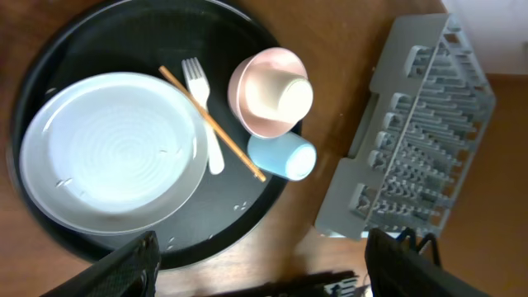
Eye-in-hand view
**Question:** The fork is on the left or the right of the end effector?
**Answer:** Pretty sure it's left.

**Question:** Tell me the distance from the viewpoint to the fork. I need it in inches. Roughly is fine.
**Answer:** About 13 in.

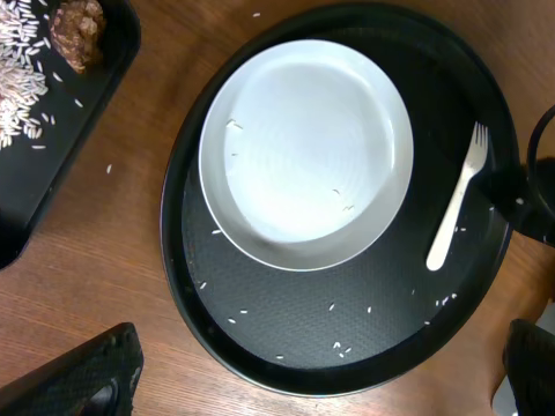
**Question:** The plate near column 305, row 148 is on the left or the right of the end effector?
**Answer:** Pretty sure it's left.

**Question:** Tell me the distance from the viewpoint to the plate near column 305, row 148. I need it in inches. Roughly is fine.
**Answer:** About 13 in.

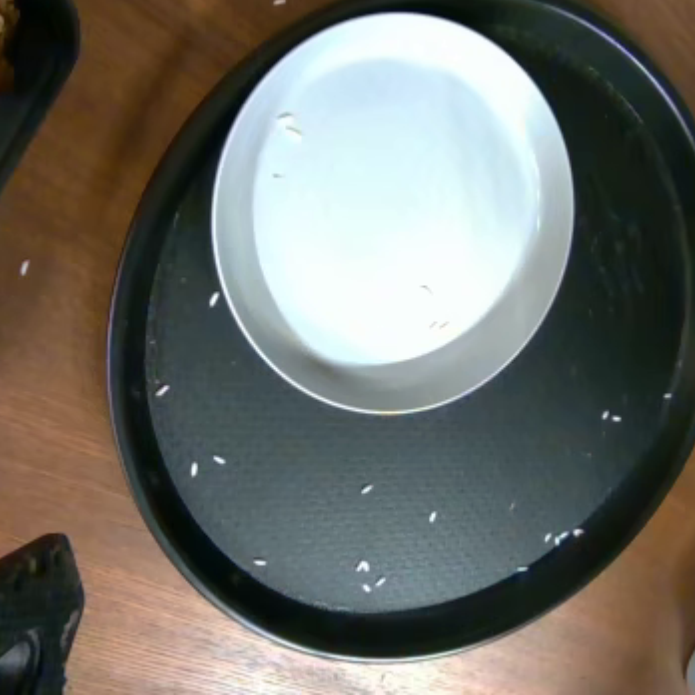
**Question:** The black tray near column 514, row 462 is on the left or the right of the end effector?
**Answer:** Pretty sure it's right.

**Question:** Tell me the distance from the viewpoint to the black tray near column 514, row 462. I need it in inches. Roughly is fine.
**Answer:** About 15 in.

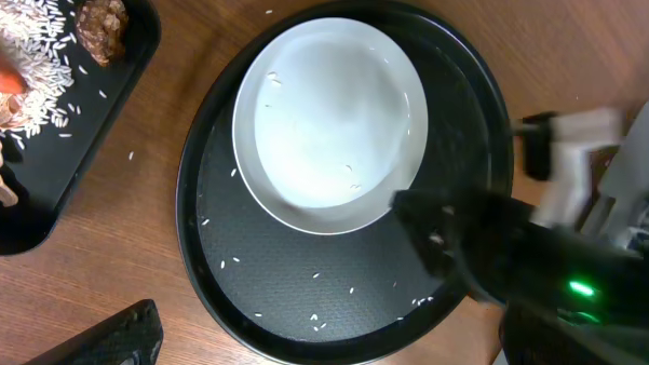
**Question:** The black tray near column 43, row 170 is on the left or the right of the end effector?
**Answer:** Pretty sure it's left.

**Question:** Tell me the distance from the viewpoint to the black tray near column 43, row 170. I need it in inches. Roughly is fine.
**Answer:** About 10 in.

